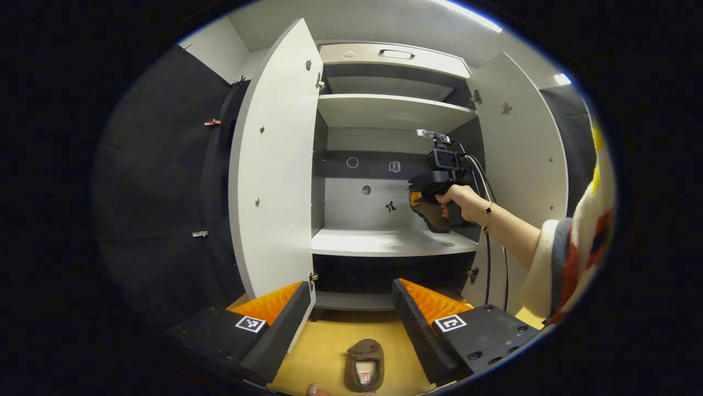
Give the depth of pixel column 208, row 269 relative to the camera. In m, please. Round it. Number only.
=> 0.68
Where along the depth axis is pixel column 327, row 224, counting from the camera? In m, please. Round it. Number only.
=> 0.70
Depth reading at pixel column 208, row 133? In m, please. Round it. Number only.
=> 0.75
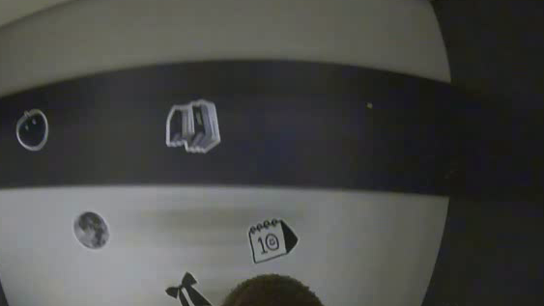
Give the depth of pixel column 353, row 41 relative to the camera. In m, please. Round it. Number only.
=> 0.26
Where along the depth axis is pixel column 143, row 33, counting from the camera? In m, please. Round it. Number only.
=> 0.25
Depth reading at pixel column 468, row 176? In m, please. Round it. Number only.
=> 0.23
